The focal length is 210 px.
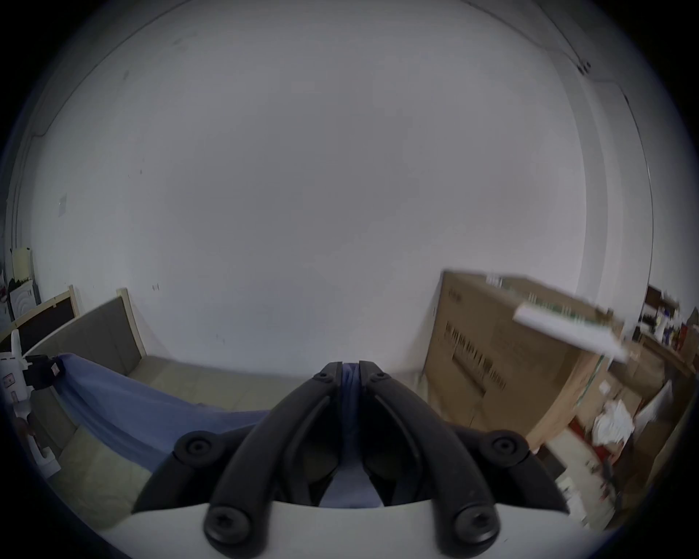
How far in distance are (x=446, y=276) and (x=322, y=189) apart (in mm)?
580

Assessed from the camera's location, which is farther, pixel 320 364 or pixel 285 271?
pixel 320 364

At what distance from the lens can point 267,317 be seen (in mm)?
764

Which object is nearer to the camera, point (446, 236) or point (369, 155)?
point (369, 155)

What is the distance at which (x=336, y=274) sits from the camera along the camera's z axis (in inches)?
29.55

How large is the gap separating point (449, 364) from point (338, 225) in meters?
0.67

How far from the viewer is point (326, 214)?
0.69 metres

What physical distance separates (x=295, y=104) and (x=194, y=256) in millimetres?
703

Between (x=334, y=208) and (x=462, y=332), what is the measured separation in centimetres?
62.5

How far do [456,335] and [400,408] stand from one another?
2.395 feet

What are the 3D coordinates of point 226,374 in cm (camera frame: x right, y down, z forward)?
(-55.3, 42.6, 76.6)

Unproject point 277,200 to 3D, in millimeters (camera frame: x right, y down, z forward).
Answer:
(-253, -277, 663)

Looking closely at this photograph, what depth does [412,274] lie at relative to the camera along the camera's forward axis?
2.569 feet

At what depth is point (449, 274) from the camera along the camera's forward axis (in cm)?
75.1

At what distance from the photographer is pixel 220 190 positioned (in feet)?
2.05

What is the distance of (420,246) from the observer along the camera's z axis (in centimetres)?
75.8

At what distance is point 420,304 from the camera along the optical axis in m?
0.82

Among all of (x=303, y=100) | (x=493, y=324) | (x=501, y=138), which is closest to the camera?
(x=493, y=324)

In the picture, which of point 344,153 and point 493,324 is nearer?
point 493,324

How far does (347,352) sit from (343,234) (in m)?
0.48

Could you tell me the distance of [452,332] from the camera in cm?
69.9

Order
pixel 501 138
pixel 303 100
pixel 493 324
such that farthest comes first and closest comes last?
pixel 501 138, pixel 303 100, pixel 493 324

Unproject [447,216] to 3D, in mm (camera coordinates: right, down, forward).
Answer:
(389, -252, 737)
